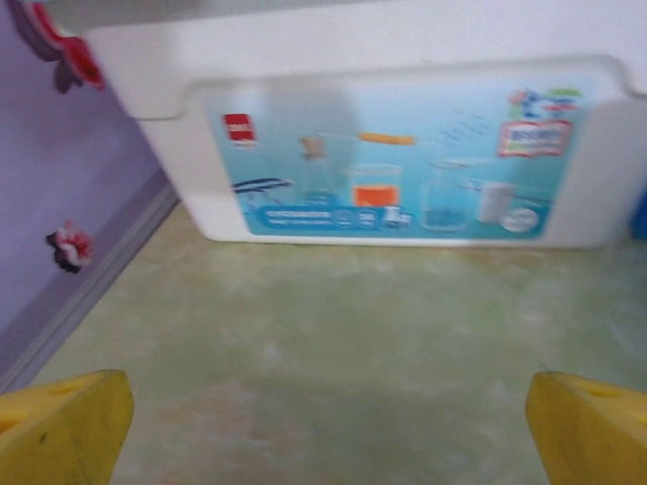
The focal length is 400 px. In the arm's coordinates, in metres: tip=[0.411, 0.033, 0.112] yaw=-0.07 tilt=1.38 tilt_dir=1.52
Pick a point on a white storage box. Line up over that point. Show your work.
White storage box: at (409, 121)
Where the gripper would land: below the image
Offset right in the image ~ 0.039 m
Offset up in the image ~ 0.131 m
Image right, in the arm's axes = (cos(yaw), sin(yaw)) = (cos(-0.07), sin(-0.07)) = (0.998, -0.070)
Image up, in the arm's axes = (-sin(yaw), cos(yaw)) = (0.070, 0.998)
Move = offset right * image right + offset up * image up = 0.039 * (0.998, -0.070) + 0.131 * (0.070, 0.998) = (0.048, 0.128) m
New position = tip + move = (0.411, 0.033) + (0.048, 0.128) = (0.459, 0.161) m
Length of the move = sqrt(0.048**2 + 0.128**2) = 0.137 m
Already lined up (within 0.02 m)? 0.137 >= 0.02, so no
